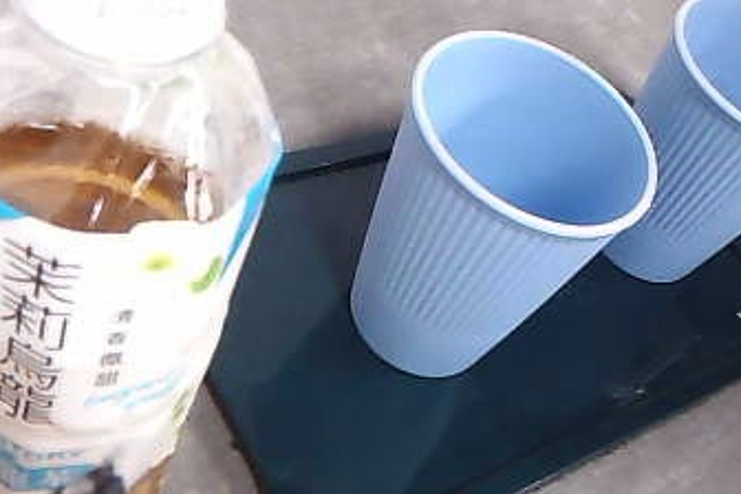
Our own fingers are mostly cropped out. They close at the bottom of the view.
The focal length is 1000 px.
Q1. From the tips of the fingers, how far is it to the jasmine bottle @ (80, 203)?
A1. 8.3 centimeters away.

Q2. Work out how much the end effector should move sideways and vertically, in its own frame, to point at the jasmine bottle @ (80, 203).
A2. You'd move 6.4 centimeters left and 2.1 centimeters up.

